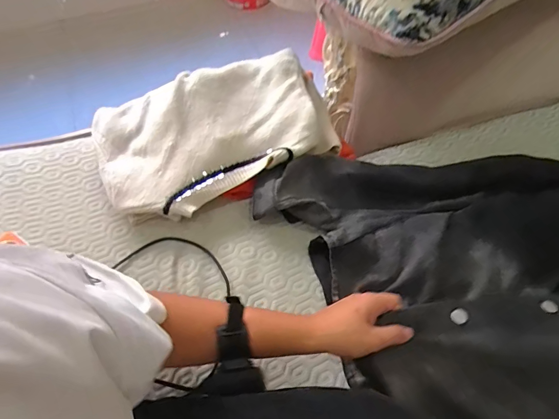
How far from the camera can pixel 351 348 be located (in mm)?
440

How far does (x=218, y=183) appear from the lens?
641 millimetres

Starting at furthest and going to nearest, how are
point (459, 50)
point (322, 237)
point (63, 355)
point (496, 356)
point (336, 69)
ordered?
point (336, 69) > point (459, 50) > point (322, 237) > point (496, 356) > point (63, 355)

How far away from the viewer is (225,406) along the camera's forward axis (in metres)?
0.40

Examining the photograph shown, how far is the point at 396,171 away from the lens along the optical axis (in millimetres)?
686

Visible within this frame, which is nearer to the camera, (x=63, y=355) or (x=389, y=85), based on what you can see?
(x=63, y=355)

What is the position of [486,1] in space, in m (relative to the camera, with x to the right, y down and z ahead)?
(0.313, -0.316, 0.584)

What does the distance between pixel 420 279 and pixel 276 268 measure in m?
0.22

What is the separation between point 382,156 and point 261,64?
11.95 inches

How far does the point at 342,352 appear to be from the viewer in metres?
0.44

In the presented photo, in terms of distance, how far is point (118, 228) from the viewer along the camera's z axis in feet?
2.11

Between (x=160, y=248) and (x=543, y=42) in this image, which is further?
(x=543, y=42)

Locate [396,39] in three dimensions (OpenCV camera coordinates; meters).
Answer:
(0.170, -0.249, 0.560)

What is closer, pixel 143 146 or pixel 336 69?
pixel 143 146

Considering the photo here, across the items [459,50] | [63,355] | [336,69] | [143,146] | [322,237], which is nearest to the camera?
[63,355]

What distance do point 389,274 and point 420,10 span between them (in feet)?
1.26

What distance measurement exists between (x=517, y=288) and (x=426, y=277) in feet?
0.45

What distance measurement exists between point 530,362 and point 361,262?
9.45 inches

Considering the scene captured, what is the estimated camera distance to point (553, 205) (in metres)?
0.63

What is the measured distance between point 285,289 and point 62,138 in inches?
21.07

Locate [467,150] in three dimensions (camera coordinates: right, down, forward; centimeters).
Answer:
(37.3, -11.6, 76.6)

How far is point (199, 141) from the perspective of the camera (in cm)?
65.7

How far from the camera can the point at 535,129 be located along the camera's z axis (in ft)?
2.62
